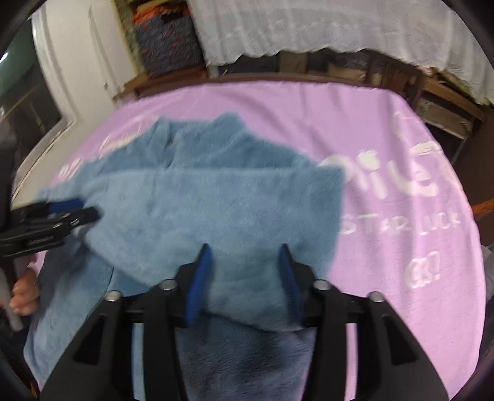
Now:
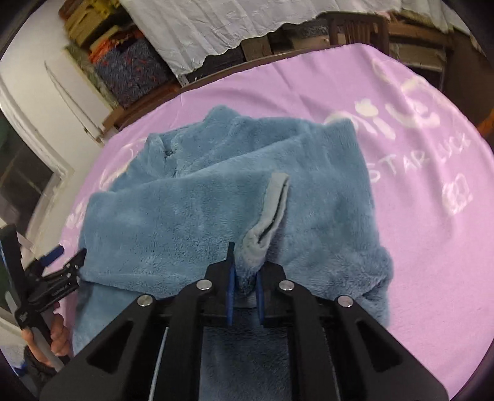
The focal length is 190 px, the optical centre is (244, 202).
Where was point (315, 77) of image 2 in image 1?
[333, 112]
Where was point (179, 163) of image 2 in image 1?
[176, 155]
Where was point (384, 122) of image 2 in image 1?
[380, 178]
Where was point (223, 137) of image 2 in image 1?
[223, 145]
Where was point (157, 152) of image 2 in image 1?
[160, 139]
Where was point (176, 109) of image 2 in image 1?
[194, 99]
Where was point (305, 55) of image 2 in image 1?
[332, 86]
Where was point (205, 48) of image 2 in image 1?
[244, 46]
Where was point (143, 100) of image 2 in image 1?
[169, 75]
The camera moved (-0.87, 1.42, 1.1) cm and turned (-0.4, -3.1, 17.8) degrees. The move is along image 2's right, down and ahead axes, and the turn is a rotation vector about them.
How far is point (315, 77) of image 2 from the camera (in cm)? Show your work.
Same point in image 1: (333, 112)
Lens distortion: too large to triangulate
Depth by eye ~ 25.9 cm
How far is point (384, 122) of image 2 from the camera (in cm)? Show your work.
Same point in image 1: (380, 178)
Lens distortion: too large to triangulate
Depth by eye ~ 15.9 cm
